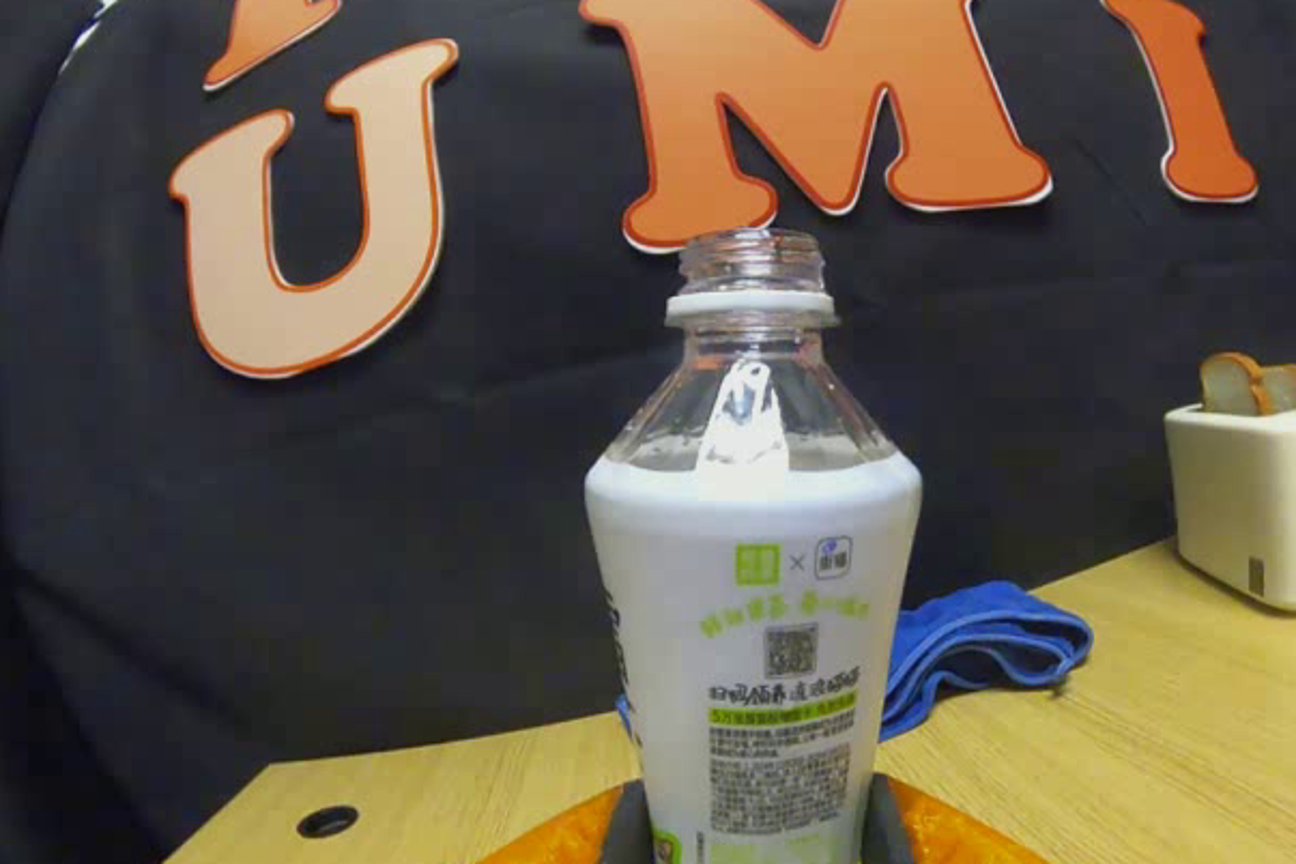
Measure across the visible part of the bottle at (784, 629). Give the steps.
Real size ≈ 4.3 cm
Edge pixels: (619, 654), (899, 612)
Size in the image = √((899 - 619)² + (654 - 612)²) = 283 px
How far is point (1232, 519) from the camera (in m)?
0.435
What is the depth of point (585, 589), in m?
0.494
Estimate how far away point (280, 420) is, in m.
0.431
